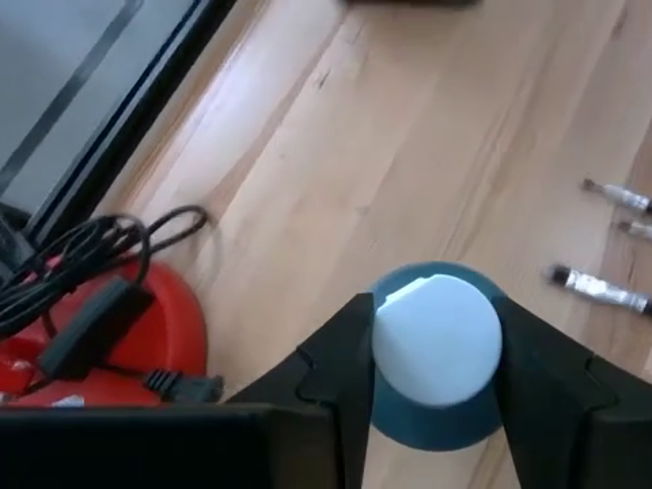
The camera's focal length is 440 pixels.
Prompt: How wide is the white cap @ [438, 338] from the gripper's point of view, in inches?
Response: ~1.0 inches.

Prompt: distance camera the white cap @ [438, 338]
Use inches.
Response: ~3.4 inches.

